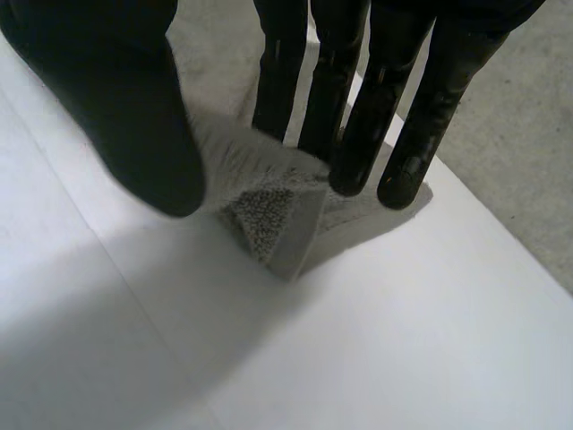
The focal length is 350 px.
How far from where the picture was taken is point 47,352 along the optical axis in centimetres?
14.0

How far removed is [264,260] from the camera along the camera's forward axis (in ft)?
0.724

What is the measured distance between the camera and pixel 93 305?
0.515ft

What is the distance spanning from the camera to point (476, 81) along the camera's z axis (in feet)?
1.714

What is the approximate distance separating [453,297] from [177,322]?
26.4 centimetres

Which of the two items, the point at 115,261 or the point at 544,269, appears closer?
the point at 115,261

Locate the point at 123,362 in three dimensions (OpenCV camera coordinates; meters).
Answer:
(-0.069, 0.065, 0.151)

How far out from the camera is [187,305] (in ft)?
0.592

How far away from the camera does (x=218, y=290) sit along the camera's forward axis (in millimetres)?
194

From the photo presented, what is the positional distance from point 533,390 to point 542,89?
1.287ft

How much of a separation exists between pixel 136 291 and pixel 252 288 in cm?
6.5

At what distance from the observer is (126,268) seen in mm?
173

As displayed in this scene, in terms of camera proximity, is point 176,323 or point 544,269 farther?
point 544,269

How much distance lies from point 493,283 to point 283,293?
0.299 metres

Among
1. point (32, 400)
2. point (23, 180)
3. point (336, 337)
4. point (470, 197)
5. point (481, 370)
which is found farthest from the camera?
point (470, 197)

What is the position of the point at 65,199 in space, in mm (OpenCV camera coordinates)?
(-109, -6, 176)

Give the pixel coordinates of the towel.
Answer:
(264, 216)

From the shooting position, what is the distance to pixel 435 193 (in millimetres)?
456
